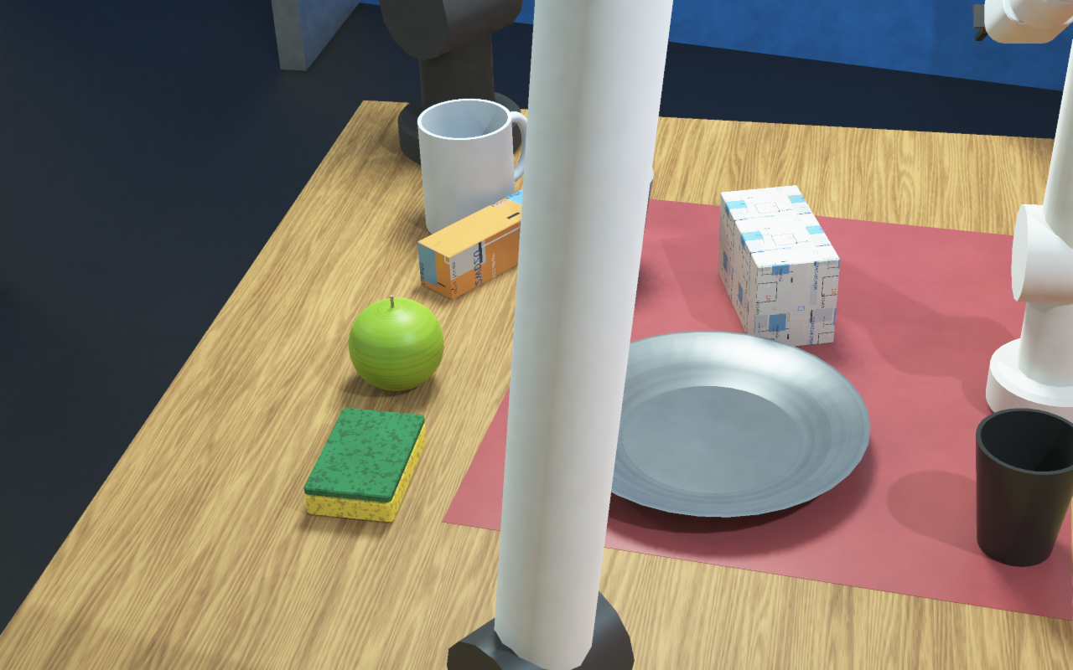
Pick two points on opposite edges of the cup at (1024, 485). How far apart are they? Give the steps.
True size ~ 10.3 cm
Edge pixels: (1024, 409), (1024, 566)
Size in the image = 566 - 409 = 157 px
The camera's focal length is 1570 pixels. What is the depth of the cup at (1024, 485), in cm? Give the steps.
Distance = focal length * true size / size in the image = 1570 * 10.3 / 157 = 103.0 cm
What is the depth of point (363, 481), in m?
1.088
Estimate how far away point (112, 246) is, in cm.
303.3
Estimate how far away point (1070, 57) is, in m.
1.015
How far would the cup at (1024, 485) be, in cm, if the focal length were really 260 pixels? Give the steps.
Distance = focal length * true size / size in the image = 260 * 10.3 / 157 = 17.1 cm
